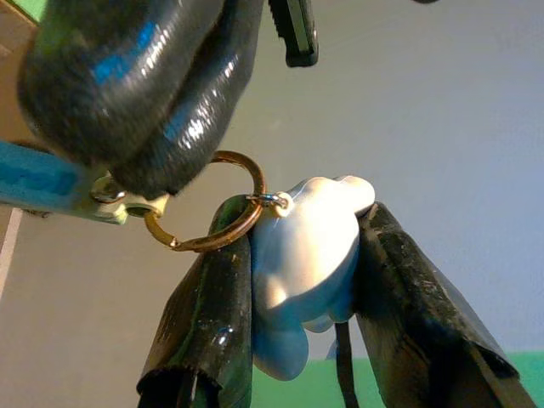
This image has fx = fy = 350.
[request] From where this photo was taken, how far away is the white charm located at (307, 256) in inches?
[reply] The depth is 2.9 inches.
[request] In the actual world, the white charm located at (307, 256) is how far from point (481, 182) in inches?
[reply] They're about 16.5 inches apart.
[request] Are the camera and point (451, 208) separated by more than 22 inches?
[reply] No.
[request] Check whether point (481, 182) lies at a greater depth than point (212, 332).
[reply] Yes.
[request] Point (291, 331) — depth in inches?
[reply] 3.0 inches, roughly.
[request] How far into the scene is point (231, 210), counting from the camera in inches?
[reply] Approximately 3.2 inches.
